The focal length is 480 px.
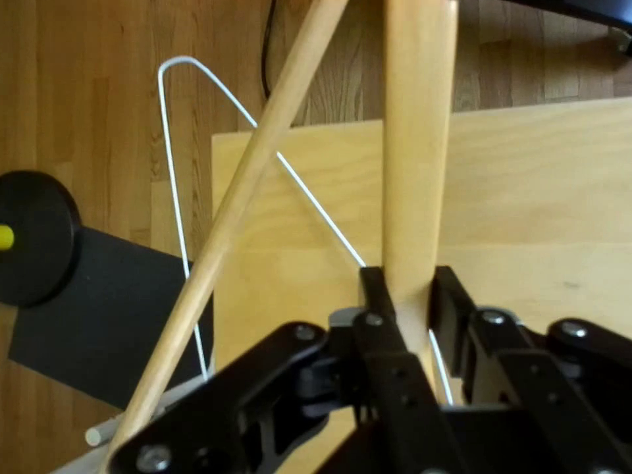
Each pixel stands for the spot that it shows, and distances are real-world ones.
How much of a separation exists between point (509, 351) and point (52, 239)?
4.172 ft

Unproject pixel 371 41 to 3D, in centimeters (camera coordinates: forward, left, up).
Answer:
(102.4, -11.8, 41.5)

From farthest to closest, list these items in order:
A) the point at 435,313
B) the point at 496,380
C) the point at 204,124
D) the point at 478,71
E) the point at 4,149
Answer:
the point at 4,149
the point at 204,124
the point at 478,71
the point at 435,313
the point at 496,380

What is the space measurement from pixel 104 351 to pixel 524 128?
46.27 inches

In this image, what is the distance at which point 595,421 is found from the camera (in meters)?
0.080

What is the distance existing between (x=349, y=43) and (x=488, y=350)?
1027 millimetres

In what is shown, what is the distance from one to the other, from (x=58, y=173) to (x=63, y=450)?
2.293 ft

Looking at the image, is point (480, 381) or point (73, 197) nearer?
point (480, 381)

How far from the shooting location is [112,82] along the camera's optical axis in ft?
3.988

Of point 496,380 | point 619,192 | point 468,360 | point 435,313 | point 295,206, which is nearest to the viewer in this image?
point 496,380

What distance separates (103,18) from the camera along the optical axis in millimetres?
1223

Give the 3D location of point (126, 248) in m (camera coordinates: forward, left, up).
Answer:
(1.172, 0.458, -0.028)

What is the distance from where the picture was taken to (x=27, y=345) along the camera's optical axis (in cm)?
123.9

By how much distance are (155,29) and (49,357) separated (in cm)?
85.5

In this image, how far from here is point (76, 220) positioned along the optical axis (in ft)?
3.946

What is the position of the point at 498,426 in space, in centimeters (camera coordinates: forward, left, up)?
(9.1, -3.5, -3.6)

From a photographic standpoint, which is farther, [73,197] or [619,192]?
[73,197]

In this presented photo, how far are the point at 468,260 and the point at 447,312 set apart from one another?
78mm

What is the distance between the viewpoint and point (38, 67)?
1279mm

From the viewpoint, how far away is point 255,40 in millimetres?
1106

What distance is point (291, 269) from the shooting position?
0.240 m

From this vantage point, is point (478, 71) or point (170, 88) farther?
point (170, 88)

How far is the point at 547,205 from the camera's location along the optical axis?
207mm
